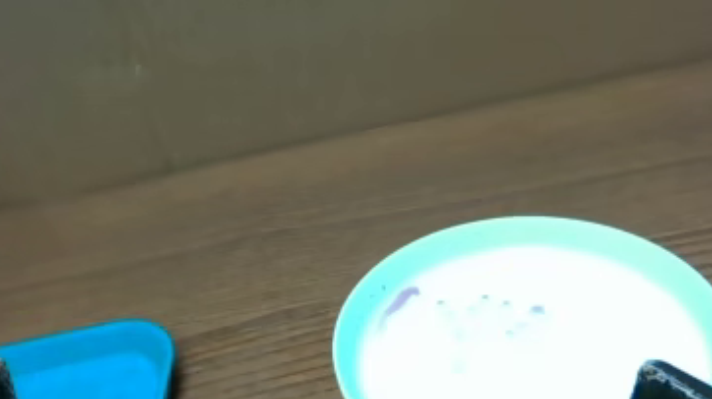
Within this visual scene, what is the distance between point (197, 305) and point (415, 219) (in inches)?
6.59

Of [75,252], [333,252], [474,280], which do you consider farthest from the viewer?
[75,252]

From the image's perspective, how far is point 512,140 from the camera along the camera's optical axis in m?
0.548

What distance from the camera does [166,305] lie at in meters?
0.445

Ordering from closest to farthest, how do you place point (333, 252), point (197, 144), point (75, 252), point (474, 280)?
point (474, 280)
point (333, 252)
point (75, 252)
point (197, 144)

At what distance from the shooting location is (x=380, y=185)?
1.741ft

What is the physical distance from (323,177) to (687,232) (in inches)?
11.19

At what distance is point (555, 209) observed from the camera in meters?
0.449

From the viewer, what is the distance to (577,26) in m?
0.589

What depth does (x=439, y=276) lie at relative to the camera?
0.388m

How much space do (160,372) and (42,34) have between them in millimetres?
363

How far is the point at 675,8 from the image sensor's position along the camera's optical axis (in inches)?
23.03

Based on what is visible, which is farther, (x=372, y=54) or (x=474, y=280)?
(x=372, y=54)

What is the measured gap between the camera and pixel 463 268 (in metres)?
0.389

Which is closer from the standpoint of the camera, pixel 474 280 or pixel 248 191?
pixel 474 280

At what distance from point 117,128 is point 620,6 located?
49.0cm

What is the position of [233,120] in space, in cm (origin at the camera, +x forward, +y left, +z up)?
(62.1, 12.2, 7.8)

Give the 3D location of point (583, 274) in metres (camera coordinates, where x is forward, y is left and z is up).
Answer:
(0.364, -0.125, -0.041)

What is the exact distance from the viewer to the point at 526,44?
595 millimetres

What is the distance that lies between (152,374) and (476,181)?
0.896ft

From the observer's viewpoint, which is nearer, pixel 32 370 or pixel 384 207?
pixel 32 370

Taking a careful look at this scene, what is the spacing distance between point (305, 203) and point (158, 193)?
0.551 feet

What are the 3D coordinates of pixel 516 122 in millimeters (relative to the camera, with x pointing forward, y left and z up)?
(576, -142, 69)
